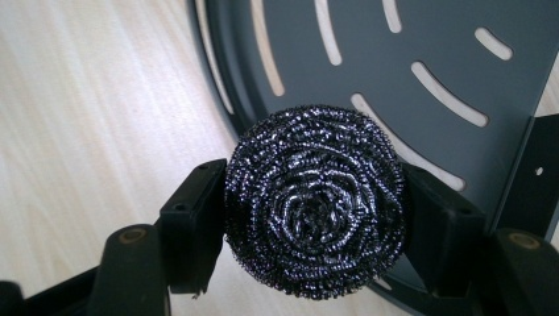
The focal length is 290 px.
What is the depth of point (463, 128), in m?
0.169
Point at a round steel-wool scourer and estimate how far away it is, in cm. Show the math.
Location: (315, 183)
Endpoints: (316, 105), (316, 298)
Span in the image = 298 − 105 = 193 px
True span ≈ 4.7 cm
Depth = focal length × true span ÷ span in the image = 290 × 4.7 ÷ 193 = 7.1 cm
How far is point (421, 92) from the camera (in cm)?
17.0
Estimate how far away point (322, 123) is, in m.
0.067
